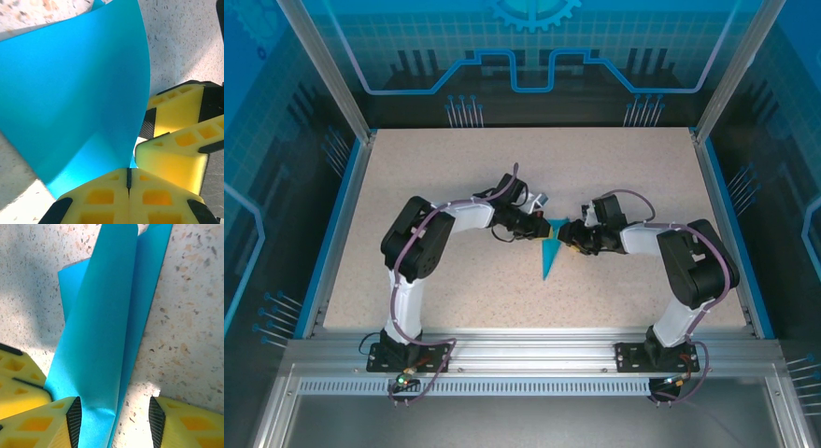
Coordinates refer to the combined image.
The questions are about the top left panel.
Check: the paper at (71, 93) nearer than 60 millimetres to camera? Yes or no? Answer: no
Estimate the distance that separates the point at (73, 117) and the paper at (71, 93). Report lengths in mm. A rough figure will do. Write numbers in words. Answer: thirteen millimetres
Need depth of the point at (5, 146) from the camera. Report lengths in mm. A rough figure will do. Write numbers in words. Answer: eighty-three millimetres
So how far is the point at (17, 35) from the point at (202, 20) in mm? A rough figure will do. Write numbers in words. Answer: two hundred thirty-six millimetres
